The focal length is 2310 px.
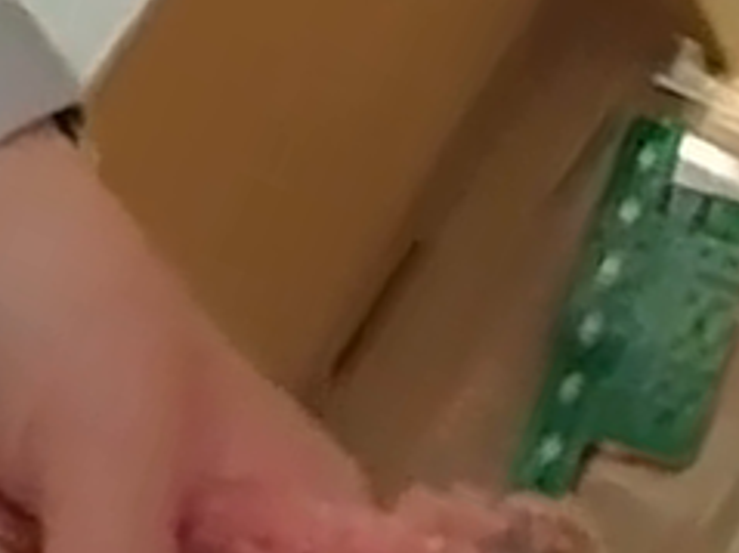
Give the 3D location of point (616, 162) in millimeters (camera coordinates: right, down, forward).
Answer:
(83, -39, 777)

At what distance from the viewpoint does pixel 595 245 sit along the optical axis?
765mm

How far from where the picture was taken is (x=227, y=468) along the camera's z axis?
0.342 meters

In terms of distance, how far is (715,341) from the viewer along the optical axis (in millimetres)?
747

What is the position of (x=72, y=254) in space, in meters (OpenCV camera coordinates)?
(-0.042, -0.003, 0.337)

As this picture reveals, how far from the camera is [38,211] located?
0.341 metres

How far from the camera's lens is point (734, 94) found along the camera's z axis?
771mm

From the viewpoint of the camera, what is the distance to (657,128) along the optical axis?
2.547ft

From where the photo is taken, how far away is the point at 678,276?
754 mm

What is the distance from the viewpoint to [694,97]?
0.774 m

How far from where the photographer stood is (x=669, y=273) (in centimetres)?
75.5
